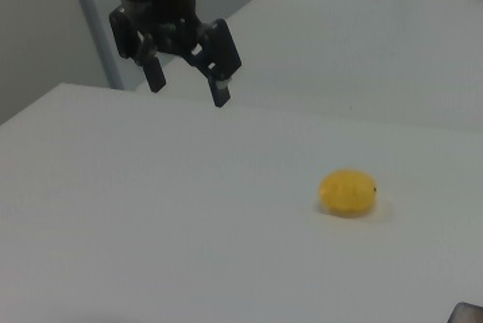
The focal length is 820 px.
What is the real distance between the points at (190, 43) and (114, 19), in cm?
9.9
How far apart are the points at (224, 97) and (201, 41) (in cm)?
6.6
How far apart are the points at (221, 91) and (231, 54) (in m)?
0.05
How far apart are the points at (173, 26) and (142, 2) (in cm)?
4.9
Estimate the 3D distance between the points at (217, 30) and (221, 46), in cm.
1.8
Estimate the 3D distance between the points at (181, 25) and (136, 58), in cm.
10.0
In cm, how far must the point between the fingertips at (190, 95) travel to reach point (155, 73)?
4.9
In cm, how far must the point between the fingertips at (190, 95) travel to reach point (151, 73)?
5.1
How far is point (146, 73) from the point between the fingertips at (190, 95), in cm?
5.6
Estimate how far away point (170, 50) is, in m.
0.89
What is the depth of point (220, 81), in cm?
88.6
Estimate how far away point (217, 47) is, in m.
0.85
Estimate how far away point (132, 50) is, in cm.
92.8
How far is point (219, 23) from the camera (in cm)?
84.9
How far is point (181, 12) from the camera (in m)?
0.84
